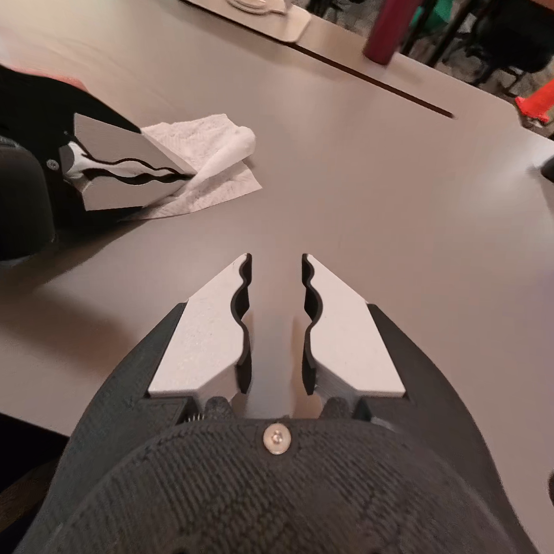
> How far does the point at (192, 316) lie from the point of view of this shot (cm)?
8.6
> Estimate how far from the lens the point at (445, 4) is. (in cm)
251.5
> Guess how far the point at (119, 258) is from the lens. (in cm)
19.2
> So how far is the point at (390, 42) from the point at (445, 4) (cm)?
365.1
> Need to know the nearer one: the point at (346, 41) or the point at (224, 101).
point at (224, 101)
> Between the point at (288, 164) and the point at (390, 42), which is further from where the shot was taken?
point at (390, 42)
